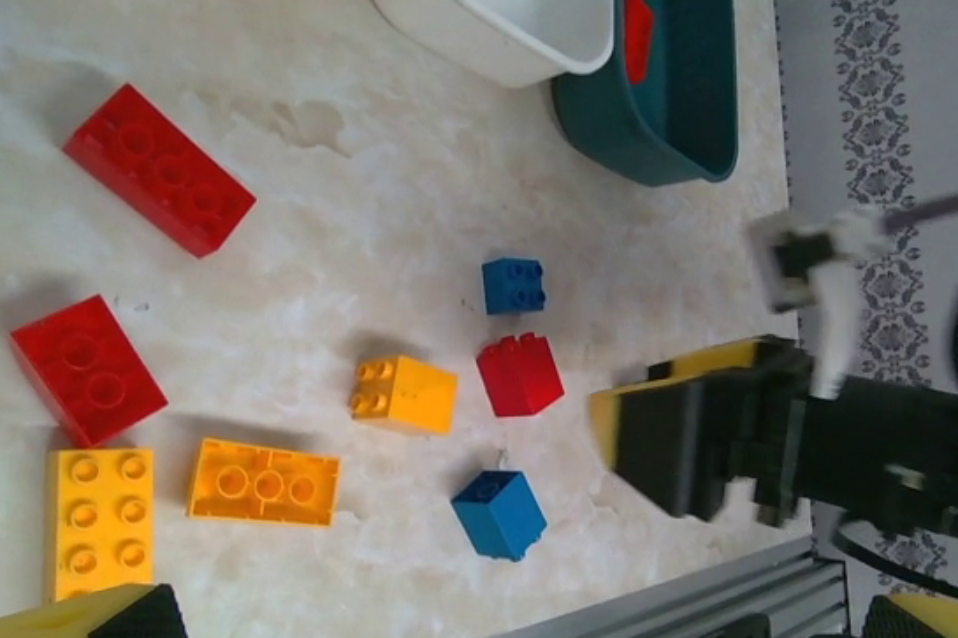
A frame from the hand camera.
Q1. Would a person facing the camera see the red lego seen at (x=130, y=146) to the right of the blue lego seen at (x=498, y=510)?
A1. Yes

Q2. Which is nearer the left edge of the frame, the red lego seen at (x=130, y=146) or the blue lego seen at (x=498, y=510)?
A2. The red lego

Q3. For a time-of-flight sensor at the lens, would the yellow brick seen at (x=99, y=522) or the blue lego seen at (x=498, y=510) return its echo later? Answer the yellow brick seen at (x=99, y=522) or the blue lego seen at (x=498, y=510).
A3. The blue lego

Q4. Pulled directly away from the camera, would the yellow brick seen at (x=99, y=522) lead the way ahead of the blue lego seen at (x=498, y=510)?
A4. No

